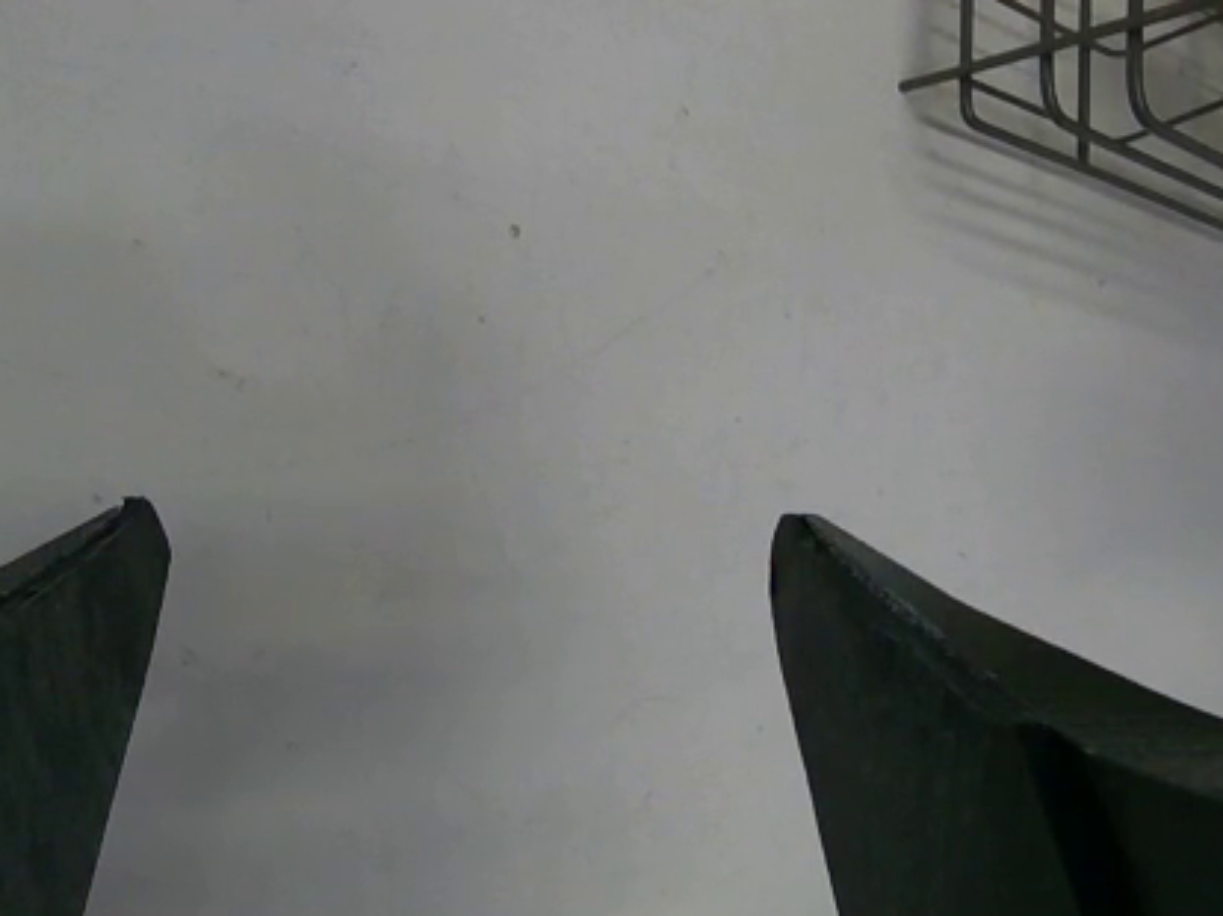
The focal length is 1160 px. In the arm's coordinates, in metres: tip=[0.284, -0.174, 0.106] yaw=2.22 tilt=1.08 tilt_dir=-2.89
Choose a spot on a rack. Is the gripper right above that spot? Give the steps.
Rack: at (1171, 84)
Spot straight below the gripper: (198, 510)
Error right in the picture ≈ 0.372 m
Error up in the picture ≈ 0.159 m
Picture right, in the arm's axes = (cos(yaw), sin(yaw)) = (cos(2.22), sin(2.22)) = (-0.605, 0.797)
Picture up, in the arm's axes = (-sin(yaw), cos(yaw)) = (-0.797, -0.605)
Move = error right × picture right + error up × picture up = 0.372 × (-0.605, 0.797) + 0.159 × (-0.797, -0.605) = (-0.352, 0.200) m
Goal = tip + move = (0.284, -0.174) + (-0.352, 0.200) = (-0.068, 0.026) m
Distance to move = √((-0.352)² + 0.200²) = 0.405 m
Lined up (within 0.02 m)? 0.405 ≥ 0.02, so no
